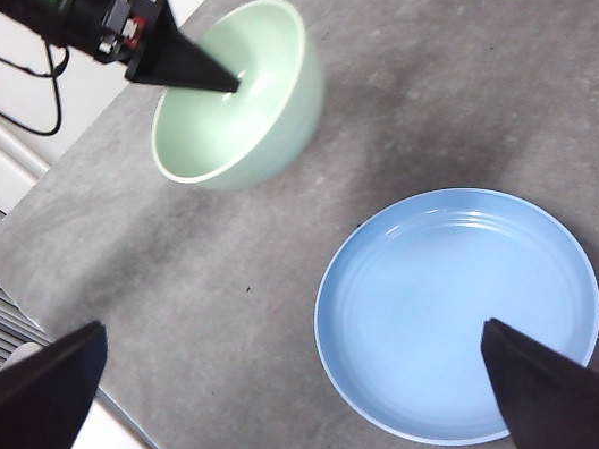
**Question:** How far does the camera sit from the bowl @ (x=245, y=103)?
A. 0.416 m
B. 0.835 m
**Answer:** A

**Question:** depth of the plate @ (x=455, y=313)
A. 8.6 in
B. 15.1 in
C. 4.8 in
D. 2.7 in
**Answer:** B

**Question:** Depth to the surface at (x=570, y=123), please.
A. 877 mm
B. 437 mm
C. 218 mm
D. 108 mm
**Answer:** B

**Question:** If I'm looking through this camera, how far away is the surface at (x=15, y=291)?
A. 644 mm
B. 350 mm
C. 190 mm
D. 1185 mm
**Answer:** A

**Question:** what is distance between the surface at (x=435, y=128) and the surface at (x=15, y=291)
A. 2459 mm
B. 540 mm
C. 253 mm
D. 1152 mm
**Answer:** B

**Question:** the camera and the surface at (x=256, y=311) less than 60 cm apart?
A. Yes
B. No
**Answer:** A

